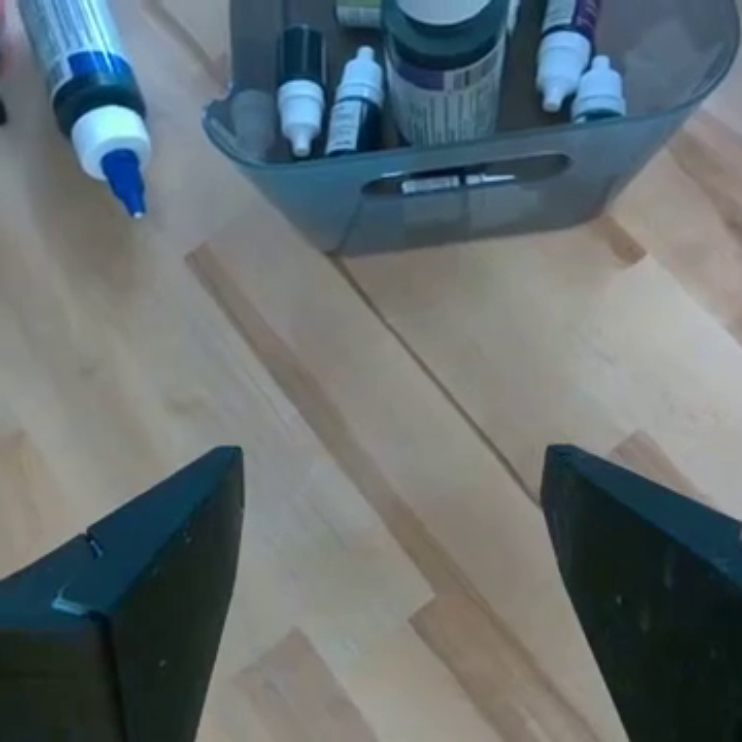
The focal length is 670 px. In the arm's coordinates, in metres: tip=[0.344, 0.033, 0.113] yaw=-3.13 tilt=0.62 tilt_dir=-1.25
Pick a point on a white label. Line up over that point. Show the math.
White label: at (446, 102)
Spot straight below the gripper: (454, 508)
Error right in the image ≈ 0.004 m
Error up in the image ≈ 0.116 m
Image right, in the arm's axes = (cos(yaw), sin(yaw)) = (cos(-3.13), sin(-3.13)) = (-1.000, -0.012)
Image up, in the arm's axes = (-sin(yaw), cos(yaw)) = (0.012, -1.000)
Move = error right × image right + error up × image up = 0.004 × (-1.000, -0.012) + 0.116 × (0.012, -1.000) = (-0.003, -0.116) m
Goal = tip + move = (0.344, 0.033) + (-0.003, -0.116) = (0.341, -0.083) m
Distance to move = √((-0.003)² + (-0.116)²) = 0.116 m
Lined up already (within 0.02 m)? 0.116 ≥ 0.02, so no
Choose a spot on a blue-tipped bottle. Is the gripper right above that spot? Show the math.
Blue-tipped bottle: at (97, 104)
Spot straight below the gripper: (454, 508)
Error right in the image ≈ -0.124 m
Error up in the image ≈ 0.145 m
Image right, in the arm's axes = (cos(yaw), sin(yaw)) = (cos(-3.13), sin(-3.13)) = (-1.000, -0.012)
Image up, in the arm's axes = (-sin(yaw), cos(yaw)) = (0.012, -1.000)
Move = error right × image right + error up × image up = -0.124 × (-1.000, -0.012) + 0.145 × (0.012, -1.000) = (0.126, -0.144) m
Goal = tip + move = (0.344, 0.033) + (0.126, -0.144) = (0.470, -0.111) m
Distance to move = √(0.126² + (-0.144)²) = 0.191 m
Lined up (within 0.02 m)? 0.191 ≥ 0.02, so no
